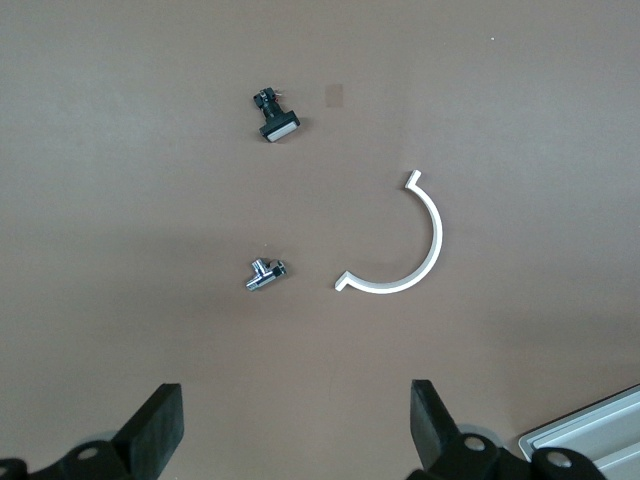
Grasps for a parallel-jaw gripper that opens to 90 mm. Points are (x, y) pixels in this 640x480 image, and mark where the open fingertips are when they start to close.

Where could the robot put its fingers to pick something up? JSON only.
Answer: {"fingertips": [[252, 135], [303, 106]]}

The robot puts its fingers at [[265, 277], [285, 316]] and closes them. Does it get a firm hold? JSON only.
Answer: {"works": false, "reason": "finger_hits_object"}

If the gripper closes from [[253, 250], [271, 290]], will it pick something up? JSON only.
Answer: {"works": true}

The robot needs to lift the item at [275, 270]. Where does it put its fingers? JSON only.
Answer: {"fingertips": [[253, 253], [273, 286]]}

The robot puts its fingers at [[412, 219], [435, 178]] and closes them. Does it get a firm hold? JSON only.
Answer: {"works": true}

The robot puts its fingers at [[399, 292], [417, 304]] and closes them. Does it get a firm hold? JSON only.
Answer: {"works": false, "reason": "misses"}

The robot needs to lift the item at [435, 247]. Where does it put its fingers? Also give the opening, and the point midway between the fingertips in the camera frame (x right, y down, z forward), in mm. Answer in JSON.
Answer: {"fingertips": [[416, 257], [435, 270]], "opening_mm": 31, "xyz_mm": [144, 28, 541]}

